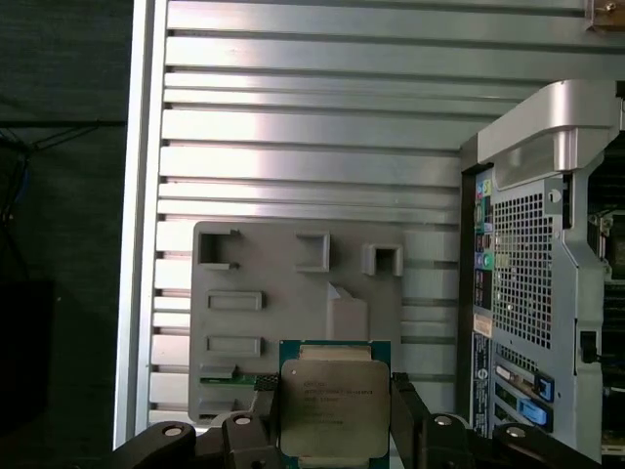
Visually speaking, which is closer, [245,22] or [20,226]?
[245,22]

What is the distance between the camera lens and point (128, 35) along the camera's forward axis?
1277mm

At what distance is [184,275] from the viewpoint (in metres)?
0.41

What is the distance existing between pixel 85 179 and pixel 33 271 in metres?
0.34

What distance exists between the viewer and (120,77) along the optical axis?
4.178 feet

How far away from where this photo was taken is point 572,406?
239mm

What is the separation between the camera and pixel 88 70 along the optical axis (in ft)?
4.19

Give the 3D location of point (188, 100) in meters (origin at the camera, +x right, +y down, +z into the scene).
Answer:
(-0.130, -0.148, 0.414)

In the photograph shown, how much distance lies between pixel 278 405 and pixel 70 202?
135.7 cm

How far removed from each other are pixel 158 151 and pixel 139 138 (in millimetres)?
26

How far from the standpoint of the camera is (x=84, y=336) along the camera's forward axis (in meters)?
1.23

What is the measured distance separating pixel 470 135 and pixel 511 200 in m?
0.12

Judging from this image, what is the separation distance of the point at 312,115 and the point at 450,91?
15.0 centimetres

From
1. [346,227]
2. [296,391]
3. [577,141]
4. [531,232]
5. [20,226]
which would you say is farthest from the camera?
[20,226]

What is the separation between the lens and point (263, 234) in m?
0.40

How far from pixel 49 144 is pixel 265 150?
107.5 cm

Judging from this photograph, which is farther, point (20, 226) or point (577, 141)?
point (20, 226)

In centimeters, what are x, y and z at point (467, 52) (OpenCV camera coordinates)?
(16.9, -20.1, 41.5)

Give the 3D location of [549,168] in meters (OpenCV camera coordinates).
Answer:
(0.165, -0.048, 0.266)

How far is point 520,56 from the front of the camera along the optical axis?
415 millimetres

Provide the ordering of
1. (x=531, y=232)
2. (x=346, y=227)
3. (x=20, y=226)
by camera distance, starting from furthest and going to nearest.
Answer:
(x=20, y=226) > (x=346, y=227) > (x=531, y=232)

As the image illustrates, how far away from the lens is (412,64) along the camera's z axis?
1.361 ft

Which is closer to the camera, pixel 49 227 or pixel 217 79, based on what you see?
pixel 217 79
